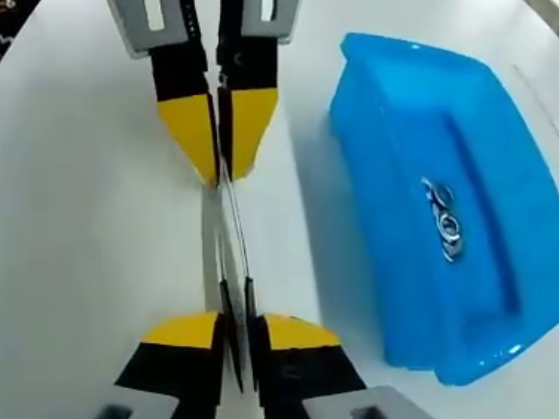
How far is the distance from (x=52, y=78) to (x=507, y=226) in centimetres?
32.1

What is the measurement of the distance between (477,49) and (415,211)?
0.321m

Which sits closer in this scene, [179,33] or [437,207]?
[179,33]

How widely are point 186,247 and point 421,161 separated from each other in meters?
0.146

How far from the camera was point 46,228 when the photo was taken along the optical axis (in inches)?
4.84

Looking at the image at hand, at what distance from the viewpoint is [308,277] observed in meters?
0.142

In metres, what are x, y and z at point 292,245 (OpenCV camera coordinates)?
(0.006, 0.017, 0.146)

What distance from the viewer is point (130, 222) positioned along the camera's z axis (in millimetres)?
135

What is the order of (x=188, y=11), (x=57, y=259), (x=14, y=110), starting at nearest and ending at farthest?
(x=188, y=11), (x=57, y=259), (x=14, y=110)

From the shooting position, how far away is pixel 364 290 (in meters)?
0.144

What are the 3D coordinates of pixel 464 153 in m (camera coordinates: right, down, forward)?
(0.132, -0.035, 0.193)

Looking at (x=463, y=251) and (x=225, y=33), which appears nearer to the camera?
(x=225, y=33)

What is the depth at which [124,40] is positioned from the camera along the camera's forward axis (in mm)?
97

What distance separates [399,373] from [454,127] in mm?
169

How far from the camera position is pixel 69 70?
0.544 feet

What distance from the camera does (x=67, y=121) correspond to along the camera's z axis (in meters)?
0.150

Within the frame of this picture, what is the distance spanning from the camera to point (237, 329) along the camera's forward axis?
0.128 meters

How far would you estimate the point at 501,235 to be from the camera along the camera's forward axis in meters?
0.168

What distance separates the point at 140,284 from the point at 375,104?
130mm

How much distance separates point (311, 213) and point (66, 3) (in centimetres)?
29.5

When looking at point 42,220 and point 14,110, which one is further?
point 14,110

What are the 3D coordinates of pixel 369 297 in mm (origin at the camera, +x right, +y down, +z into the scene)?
(43, 43, 143)

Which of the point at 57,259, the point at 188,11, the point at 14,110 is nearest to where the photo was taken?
the point at 188,11
